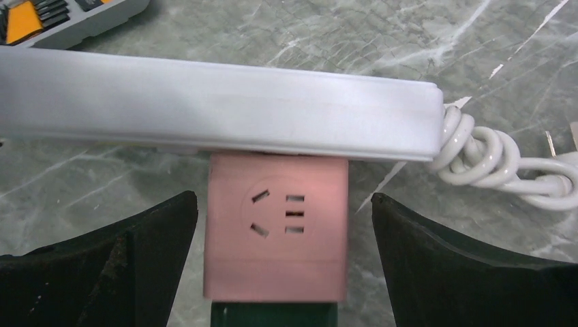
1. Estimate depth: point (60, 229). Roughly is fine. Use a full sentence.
From the viewpoint of this photo, point (60, 229) is 204mm away.
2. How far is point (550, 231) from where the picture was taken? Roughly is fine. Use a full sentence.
The z-distance from the camera to point (550, 231) is 173mm.
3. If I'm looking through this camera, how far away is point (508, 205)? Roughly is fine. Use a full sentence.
Measured from the camera, point (508, 205) is 177mm away.
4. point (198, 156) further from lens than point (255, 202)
yes
